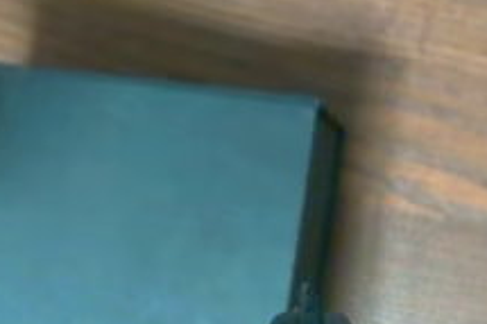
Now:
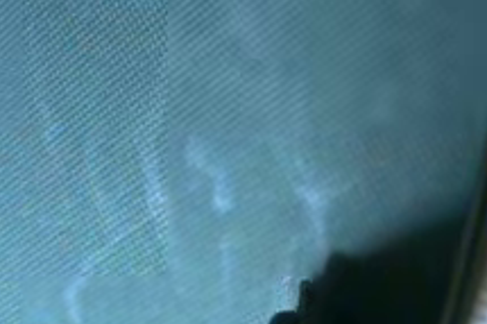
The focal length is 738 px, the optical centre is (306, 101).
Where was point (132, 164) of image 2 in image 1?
out of view
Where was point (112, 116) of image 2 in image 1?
out of view
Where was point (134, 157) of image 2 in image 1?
out of view
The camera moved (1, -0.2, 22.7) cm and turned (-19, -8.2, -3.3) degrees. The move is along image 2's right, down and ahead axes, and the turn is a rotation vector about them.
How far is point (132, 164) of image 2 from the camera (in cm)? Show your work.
Same point in image 1: out of view, so can't triangulate
Depth ≈ 11.2 cm
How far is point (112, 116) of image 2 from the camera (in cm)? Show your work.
Same point in image 1: out of view, so can't triangulate
Depth ≈ 11.2 cm
